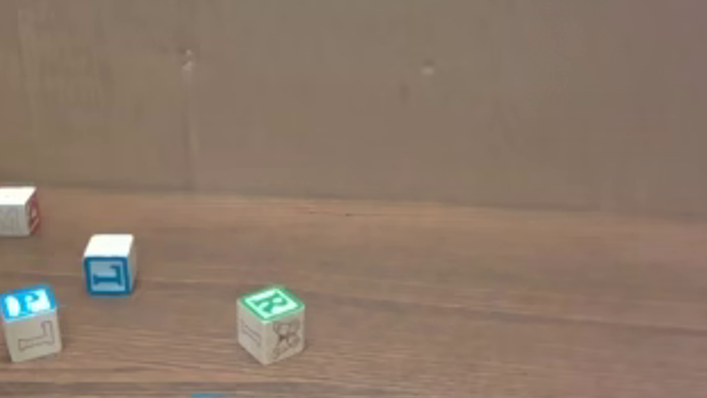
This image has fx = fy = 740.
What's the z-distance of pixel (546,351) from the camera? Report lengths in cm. It's about 44.7 cm away.
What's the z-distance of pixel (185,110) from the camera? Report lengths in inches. 24.0 in.
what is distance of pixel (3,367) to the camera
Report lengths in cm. That's 39.5 cm.
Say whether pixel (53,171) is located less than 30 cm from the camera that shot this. no
